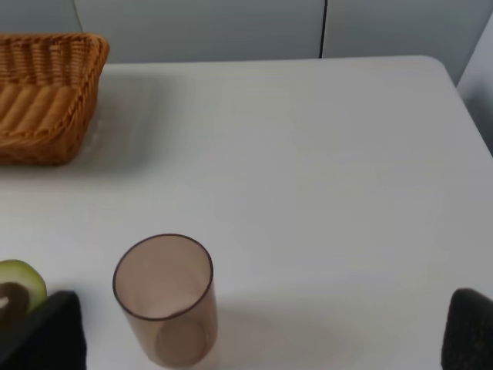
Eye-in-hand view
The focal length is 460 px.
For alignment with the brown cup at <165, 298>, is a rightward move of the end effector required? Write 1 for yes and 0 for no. 0
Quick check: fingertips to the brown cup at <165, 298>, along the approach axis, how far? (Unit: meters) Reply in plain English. Along the gripper's pointing direction, the brown cup at <165, 298> lies ahead of the fingertips by 0.239 m.
